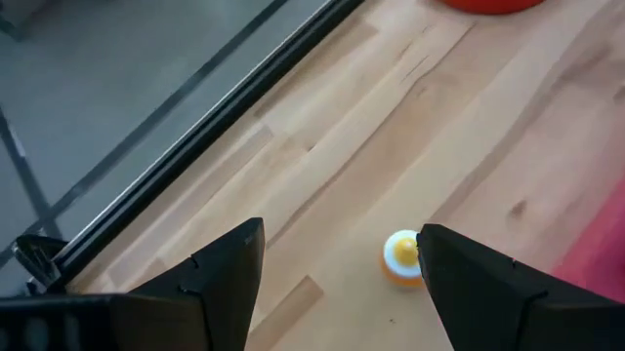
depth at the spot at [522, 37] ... 33 centimetres
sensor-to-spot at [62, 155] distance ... 165 centimetres
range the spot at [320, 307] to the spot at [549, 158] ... 23 centimetres
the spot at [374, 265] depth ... 27 centimetres
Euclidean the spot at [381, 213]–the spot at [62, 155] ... 195 centimetres
